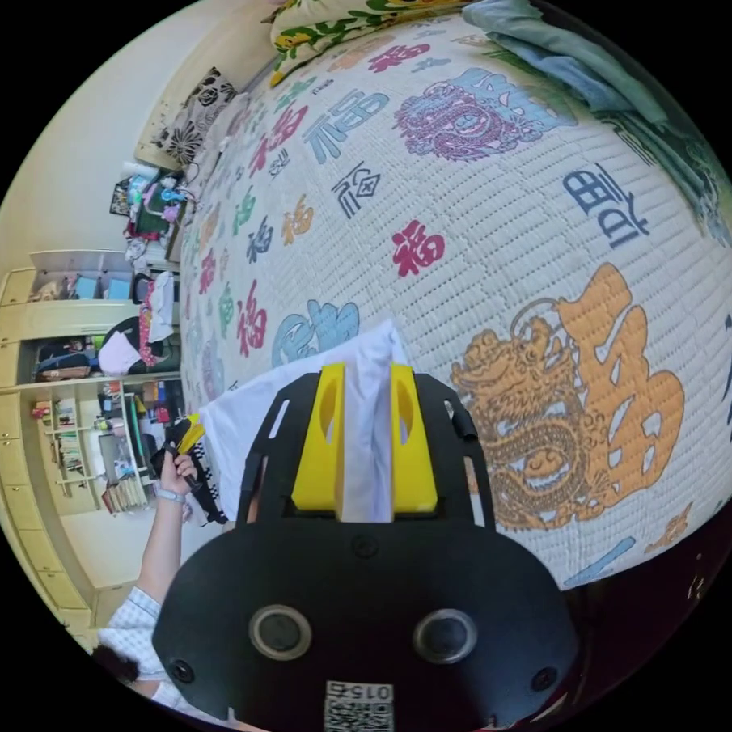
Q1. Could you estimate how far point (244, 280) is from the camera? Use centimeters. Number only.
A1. 39

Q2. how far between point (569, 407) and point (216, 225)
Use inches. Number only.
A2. 35

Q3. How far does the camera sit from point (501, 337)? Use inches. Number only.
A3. 6

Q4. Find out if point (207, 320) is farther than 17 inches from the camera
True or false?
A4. True

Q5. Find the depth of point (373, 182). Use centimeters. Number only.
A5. 21

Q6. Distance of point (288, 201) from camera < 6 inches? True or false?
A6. False

